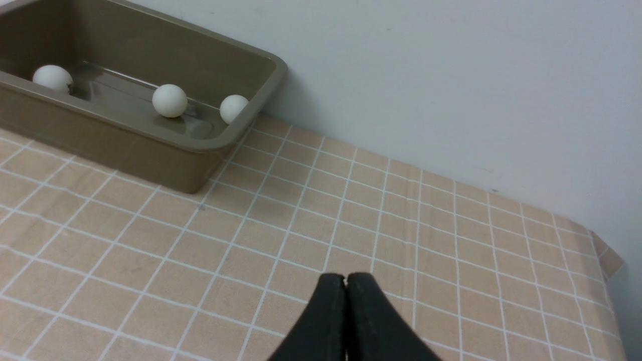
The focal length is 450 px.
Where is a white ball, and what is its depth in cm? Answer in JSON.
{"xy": [170, 97], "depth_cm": 54.7}
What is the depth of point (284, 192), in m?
0.528
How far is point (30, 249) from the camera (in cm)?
39.0
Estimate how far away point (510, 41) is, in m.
0.514
